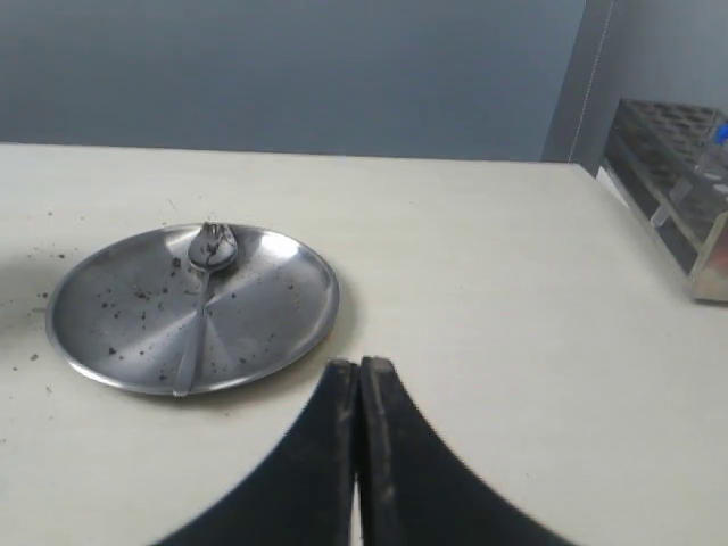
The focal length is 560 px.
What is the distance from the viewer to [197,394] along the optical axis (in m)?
0.351

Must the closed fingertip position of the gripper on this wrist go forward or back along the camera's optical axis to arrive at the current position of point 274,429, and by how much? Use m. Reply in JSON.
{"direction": "forward", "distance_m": 0.213}

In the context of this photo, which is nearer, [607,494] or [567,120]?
[607,494]

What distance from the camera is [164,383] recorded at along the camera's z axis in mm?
347

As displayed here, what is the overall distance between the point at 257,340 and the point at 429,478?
330 millimetres

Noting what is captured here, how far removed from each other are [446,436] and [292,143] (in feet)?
2.424

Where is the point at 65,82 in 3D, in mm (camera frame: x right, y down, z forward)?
(-471, -265, 897)

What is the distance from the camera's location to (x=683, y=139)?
0.555m

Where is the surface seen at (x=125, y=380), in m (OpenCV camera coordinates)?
(-0.145, 0.080, 0.345)

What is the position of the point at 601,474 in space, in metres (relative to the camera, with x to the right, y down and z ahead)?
(0.137, 0.130, 0.326)

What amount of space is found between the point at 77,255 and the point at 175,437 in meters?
0.218

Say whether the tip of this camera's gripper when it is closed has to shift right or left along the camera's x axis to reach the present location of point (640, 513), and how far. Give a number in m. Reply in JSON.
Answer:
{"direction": "right", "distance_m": 0.151}

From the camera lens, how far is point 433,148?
1019mm

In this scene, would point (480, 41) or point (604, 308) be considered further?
point (480, 41)

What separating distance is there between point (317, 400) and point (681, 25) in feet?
2.948

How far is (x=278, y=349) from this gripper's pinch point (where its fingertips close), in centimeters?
27.0

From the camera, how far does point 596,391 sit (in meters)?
0.381

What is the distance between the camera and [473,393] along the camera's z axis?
0.371 meters

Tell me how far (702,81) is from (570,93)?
23.2 cm

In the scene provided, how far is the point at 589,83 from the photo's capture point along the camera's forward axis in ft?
3.084

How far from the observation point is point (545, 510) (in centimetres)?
30.4

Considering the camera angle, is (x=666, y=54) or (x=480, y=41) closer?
(x=666, y=54)

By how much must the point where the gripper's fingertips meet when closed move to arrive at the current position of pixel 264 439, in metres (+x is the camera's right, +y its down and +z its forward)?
(-0.056, 0.078, 0.206)

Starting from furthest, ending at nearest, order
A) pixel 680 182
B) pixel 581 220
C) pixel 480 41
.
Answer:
1. pixel 480 41
2. pixel 581 220
3. pixel 680 182

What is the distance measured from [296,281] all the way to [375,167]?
0.823 feet

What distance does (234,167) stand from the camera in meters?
0.630

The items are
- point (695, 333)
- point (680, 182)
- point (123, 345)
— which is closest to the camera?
point (123, 345)
